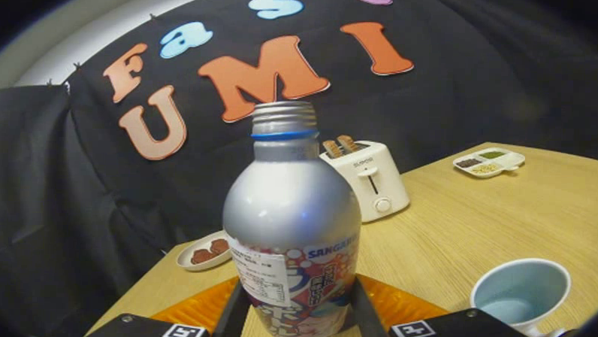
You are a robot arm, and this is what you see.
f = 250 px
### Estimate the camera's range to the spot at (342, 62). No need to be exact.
73 centimetres

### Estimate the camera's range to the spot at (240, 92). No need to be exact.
81 centimetres

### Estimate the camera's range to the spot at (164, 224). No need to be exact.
104 centimetres

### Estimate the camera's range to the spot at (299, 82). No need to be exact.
77 centimetres

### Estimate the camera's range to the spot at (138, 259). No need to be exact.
99 centimetres

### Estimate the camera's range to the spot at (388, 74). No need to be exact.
72 centimetres

